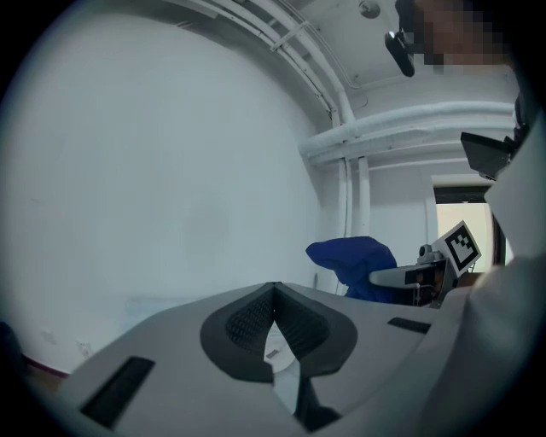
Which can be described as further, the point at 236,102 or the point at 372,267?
the point at 236,102

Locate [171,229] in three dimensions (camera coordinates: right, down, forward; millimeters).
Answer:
(-454, 44, 493)

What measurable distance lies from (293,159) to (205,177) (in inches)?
30.92

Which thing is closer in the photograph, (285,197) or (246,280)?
(246,280)

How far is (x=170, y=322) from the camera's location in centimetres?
4.4

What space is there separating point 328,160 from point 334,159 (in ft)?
0.224

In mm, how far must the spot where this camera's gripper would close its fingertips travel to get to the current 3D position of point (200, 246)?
602

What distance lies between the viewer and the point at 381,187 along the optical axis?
980mm

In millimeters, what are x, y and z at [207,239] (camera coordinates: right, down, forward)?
(-330, 102, 608)

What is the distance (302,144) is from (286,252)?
1001 mm

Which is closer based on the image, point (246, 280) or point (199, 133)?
point (199, 133)

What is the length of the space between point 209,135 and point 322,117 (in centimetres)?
166.3

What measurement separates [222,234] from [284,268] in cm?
58.2

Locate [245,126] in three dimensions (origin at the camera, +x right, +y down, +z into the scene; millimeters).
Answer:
(-185, -622, 746)

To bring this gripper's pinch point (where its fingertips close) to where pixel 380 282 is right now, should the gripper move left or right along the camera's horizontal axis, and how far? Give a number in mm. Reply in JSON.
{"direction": "right", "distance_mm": 157}

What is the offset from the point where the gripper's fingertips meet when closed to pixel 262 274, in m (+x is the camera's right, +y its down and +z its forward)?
(-0.081, 0.324, 0.730)

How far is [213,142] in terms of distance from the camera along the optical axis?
61.5 centimetres

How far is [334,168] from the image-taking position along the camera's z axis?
136.7 cm

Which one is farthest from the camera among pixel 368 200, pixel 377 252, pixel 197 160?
pixel 368 200

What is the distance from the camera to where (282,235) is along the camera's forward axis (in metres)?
0.983

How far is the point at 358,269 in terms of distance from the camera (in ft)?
0.582

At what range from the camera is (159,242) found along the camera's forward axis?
45.2cm

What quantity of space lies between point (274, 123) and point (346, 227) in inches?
41.81

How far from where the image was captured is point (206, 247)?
0.603m

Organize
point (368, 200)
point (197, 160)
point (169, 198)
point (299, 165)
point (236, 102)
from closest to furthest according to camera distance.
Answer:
point (169, 198) → point (197, 160) → point (236, 102) → point (368, 200) → point (299, 165)

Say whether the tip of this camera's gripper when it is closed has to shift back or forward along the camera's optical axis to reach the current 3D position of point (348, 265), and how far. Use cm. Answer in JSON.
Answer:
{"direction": "forward", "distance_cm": 7.2}

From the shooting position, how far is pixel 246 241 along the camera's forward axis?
2.507ft
